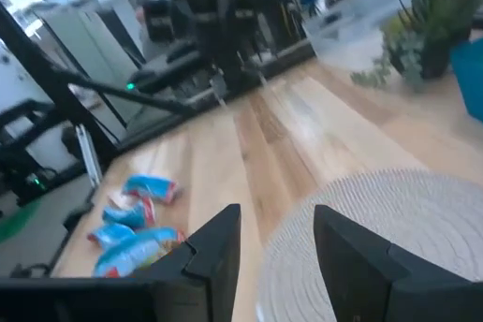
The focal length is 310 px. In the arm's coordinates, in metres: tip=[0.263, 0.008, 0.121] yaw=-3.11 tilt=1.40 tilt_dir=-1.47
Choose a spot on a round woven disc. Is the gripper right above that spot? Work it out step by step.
Round woven disc: at (430, 212)
Where the gripper would land: below the picture
Offset right in the picture ≈ 0.087 m
Offset up in the picture ≈ 0.097 m
Picture right, in the arm's axes = (cos(yaw), sin(yaw)) = (cos(-3.11), sin(-3.11)) = (-1.000, -0.032)
Picture up, in the arm's axes = (-sin(yaw), cos(yaw)) = (0.032, -1.000)
Move = offset right × picture right + offset up × picture up = 0.087 × (-1.000, -0.032) + 0.097 × (0.032, -1.000) = (-0.084, -0.100) m
Target = tip + move = (0.263, 0.008) + (-0.084, -0.100) = (0.179, -0.092) m
Length of the move = √((-0.084)² + (-0.100)²) = 0.131 m
Lined up (within 0.02 m)? 0.131 ≥ 0.02, so no
